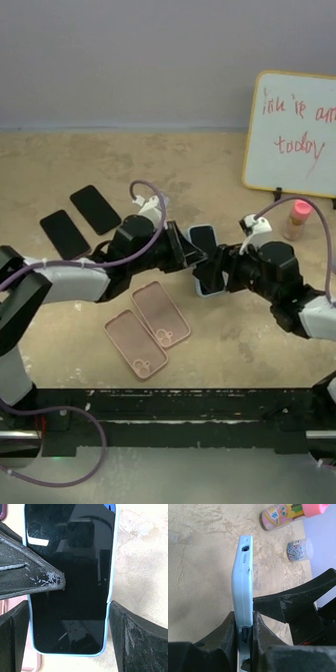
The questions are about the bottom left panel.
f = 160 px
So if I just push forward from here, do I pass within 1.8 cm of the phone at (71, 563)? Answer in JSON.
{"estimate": false}
